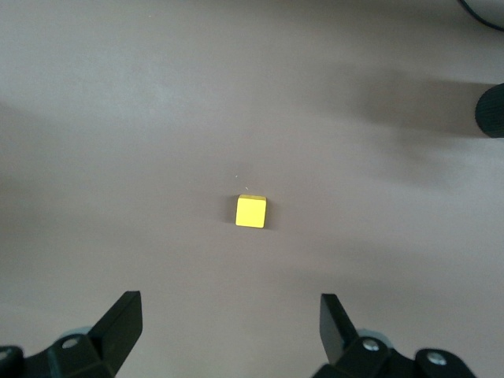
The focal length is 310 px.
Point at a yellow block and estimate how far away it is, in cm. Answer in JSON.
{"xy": [250, 209], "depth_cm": 53.5}
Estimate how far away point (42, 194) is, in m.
0.591
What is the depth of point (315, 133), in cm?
56.2
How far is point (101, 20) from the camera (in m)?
0.548
